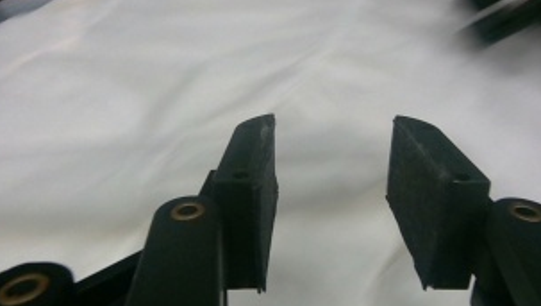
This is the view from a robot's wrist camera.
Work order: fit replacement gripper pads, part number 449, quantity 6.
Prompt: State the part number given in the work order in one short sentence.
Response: The part number is 449.

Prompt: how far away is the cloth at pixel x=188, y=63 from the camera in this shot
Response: Approx. 36.0 centimeters.

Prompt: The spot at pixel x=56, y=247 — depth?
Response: Approx. 27.2 centimeters.

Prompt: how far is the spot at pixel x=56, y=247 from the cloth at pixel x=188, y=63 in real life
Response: Approx. 18.3 centimeters.

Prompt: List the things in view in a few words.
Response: Black gripper fingers, white cloth, blurry dark object

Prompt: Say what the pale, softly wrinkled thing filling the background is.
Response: It appears to be a white cloth.

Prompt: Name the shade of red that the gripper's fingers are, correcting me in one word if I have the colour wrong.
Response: Black

